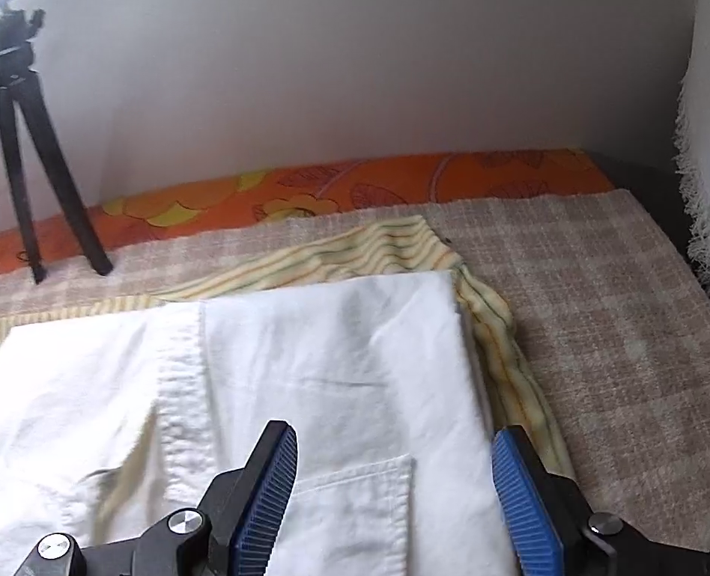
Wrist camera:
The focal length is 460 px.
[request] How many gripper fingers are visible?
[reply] Two.
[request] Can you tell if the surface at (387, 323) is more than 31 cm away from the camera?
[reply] no
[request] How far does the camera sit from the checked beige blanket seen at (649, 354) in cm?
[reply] 23.3
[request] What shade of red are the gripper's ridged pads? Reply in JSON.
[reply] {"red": false, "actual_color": "blue"}
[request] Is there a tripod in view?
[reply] Yes, at the upper left.
